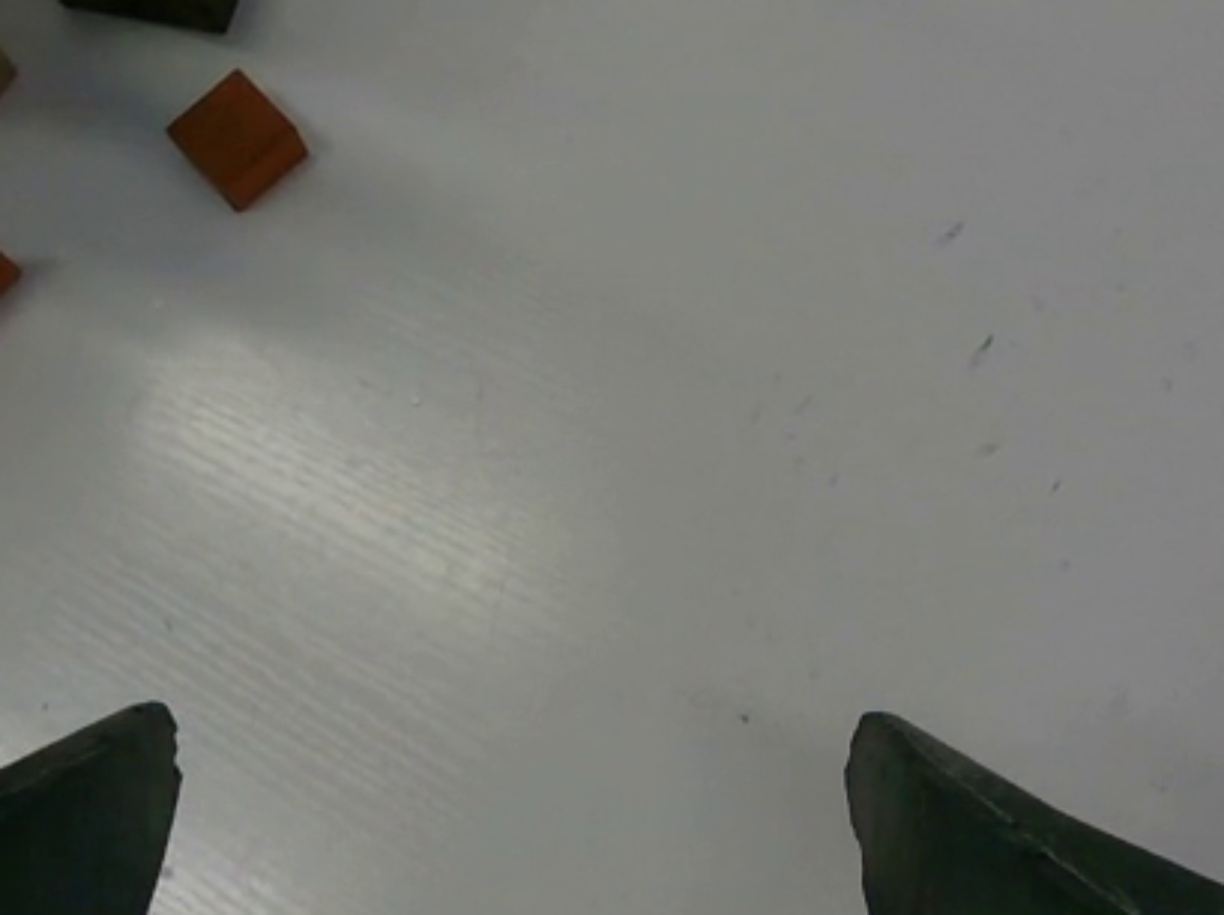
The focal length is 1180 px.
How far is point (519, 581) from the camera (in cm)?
32.7
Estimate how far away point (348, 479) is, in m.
0.338
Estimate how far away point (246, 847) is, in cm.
32.0
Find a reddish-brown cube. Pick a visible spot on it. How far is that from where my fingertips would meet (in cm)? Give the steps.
Where the fingertips would meet: pixel (508, 735), depth: about 14.9 cm
Reddish-brown cube: pixel (237, 139), depth: about 35.0 cm
Forward = object depth - fingertip depth = 35.0 - 14.9 = 20.1 cm
Right of the fingertips: about -8.8 cm
Down from the fingertips: about -15.3 cm
Total distance = sqrt(forward^2 + right^2 + down^2) = sqrt(20.1^2 + (-8.8)^2 + (-15.3)^2) = 26.7 cm
